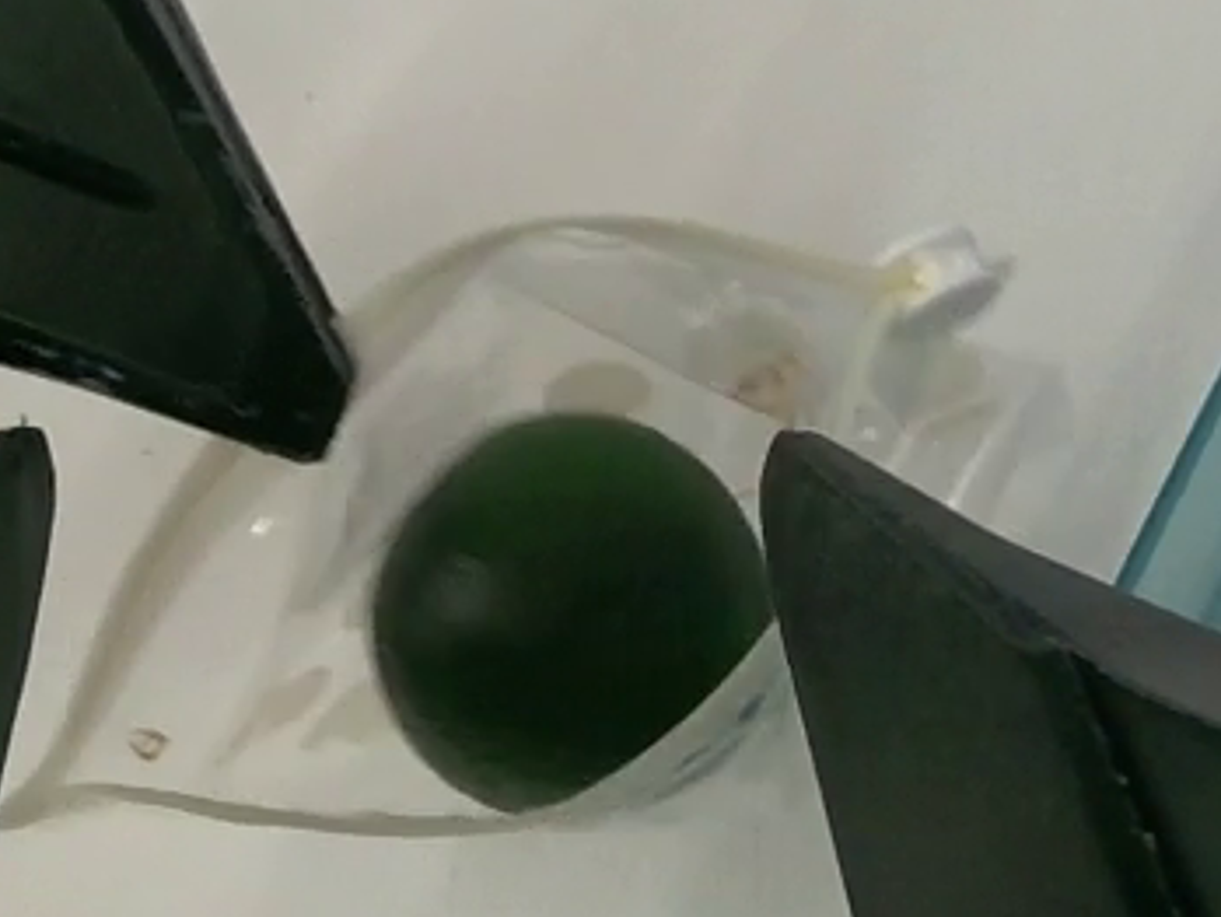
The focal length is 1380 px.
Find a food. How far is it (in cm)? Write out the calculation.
Position in the image: (568, 589)
Endpoints: (401, 727), (712, 472)
Size in pixels = √((712 - 401)² + (727 - 472)²) = 402 px
True size ≈ 5.4 cm
Depth = focal length · true size / size in pixels = 1380 · 5.4 / 402 = 18.5 cm
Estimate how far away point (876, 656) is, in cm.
11.5
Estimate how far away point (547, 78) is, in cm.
51.4
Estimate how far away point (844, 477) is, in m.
0.13
